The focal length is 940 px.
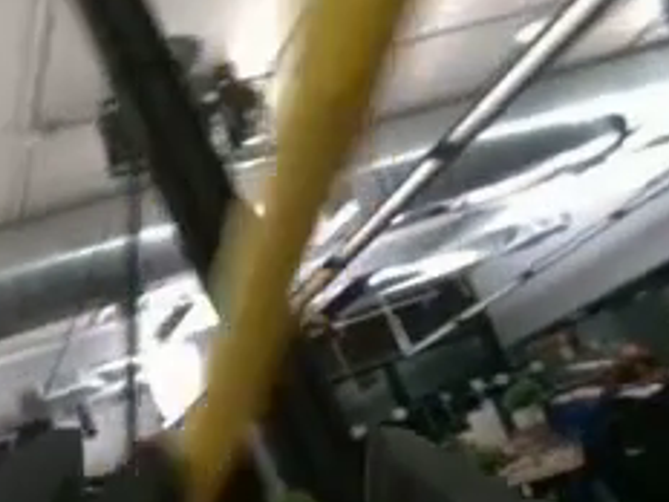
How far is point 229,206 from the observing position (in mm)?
527

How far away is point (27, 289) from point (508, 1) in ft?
8.212

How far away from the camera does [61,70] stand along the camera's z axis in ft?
10.957

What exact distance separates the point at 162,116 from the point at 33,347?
4326mm

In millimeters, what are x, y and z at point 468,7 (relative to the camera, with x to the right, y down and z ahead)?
(533, -1020, 4193)

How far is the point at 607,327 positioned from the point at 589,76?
1371mm

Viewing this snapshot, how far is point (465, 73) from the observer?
4.659m

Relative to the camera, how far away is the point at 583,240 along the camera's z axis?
5707 mm

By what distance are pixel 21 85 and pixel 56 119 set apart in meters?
0.289

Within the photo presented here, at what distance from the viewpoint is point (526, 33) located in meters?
4.573

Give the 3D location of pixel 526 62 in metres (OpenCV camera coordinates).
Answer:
(0.747, -0.761, 4.083)

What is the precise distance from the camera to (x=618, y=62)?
5242 mm

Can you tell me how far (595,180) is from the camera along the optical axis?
5.592 meters

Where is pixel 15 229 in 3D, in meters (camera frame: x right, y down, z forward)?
(-1.469, -0.106, 4.150)

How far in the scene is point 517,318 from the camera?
5.588 meters

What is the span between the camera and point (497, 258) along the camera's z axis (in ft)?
18.672
